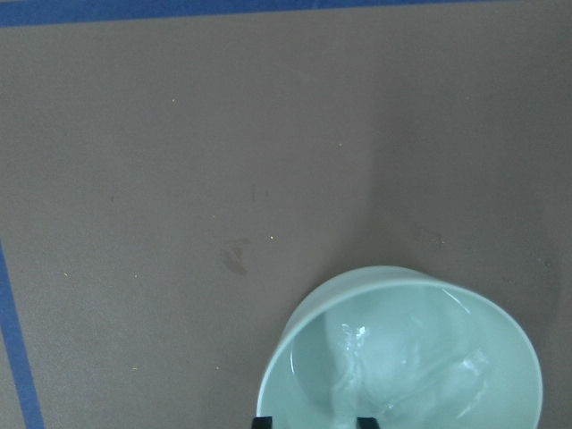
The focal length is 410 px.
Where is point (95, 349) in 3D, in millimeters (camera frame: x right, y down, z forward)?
(-101, 70, 218)

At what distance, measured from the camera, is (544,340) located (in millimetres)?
222

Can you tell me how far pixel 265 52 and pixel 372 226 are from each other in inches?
3.76

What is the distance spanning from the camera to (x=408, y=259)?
209 millimetres

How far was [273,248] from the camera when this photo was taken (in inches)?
8.13

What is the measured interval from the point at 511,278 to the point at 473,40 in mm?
118

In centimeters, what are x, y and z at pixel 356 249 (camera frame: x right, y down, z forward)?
(3.5, 1.7, 20.7)

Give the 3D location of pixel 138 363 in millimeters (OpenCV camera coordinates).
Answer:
(-78, 78, 221)

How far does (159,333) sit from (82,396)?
0.192 ft

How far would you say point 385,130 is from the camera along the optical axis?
19.3 centimetres

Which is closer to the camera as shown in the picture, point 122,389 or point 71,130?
point 71,130

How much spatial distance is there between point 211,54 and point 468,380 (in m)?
0.201

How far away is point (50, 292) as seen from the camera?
21.0cm

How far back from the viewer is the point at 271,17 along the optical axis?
18.1 cm

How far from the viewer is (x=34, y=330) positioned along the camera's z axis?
0.706 ft

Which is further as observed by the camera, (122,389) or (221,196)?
(122,389)

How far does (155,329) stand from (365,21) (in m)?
0.180

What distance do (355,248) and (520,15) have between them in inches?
5.02

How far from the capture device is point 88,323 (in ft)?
0.705

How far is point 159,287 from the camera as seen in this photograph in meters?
0.210
